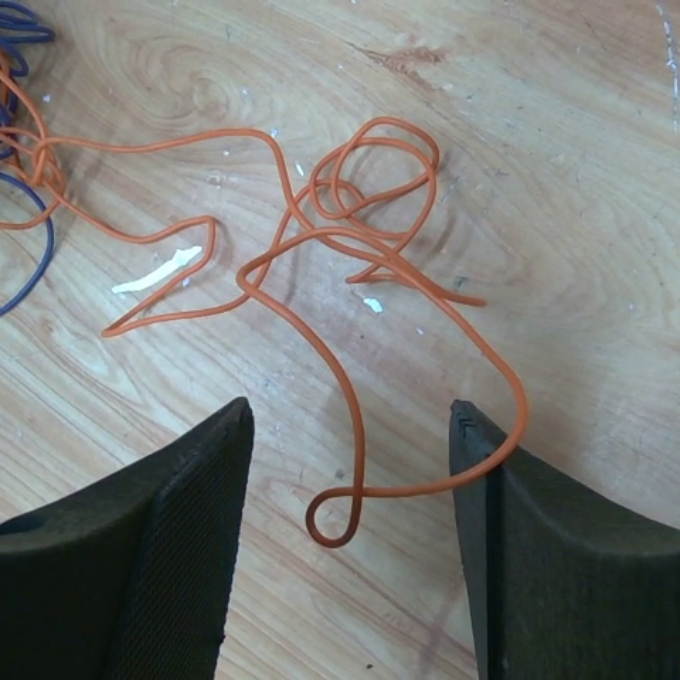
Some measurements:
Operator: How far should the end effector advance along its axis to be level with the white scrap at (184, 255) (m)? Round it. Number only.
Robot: 0.06
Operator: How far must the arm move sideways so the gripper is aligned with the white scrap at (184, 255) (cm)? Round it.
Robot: left 5
